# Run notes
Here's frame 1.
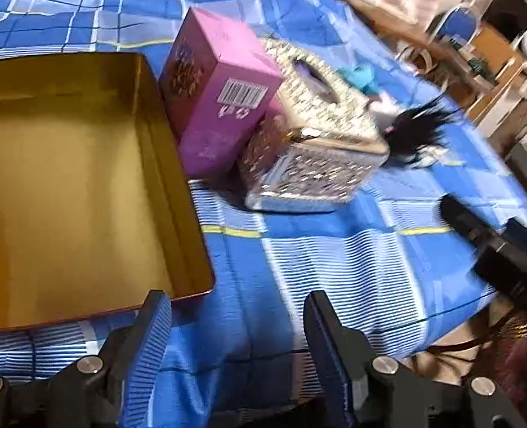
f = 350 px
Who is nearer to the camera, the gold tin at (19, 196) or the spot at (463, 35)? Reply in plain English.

The gold tin at (19, 196), by the look of it.

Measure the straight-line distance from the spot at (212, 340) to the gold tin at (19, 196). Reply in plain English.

Roughly 20.0 cm in a straight line.

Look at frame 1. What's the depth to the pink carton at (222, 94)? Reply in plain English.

The depth is 24.4 cm.

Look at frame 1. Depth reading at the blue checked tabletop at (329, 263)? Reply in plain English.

32.0 cm.

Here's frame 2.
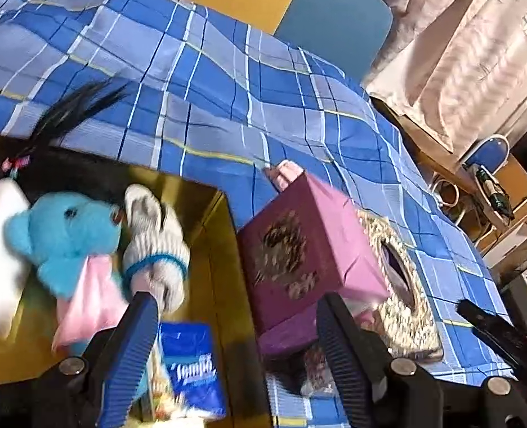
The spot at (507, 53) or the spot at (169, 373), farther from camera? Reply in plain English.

The spot at (507, 53), I'd say.

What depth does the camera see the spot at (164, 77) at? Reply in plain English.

I'd estimate 54.8 cm.

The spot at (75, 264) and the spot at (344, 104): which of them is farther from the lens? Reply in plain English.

The spot at (344, 104) is more distant.

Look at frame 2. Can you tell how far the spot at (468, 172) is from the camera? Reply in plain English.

Looks like 184.4 cm.

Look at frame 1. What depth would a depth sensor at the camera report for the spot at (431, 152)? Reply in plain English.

Close to 51.1 cm.

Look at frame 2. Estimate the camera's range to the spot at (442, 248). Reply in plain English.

I'd say 69.2 cm.

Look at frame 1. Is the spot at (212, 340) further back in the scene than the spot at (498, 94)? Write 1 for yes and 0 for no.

0

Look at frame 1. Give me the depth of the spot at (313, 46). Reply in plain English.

Somewhere near 67.3 cm.

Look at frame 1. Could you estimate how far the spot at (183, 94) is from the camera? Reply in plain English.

Roughly 26.1 cm.

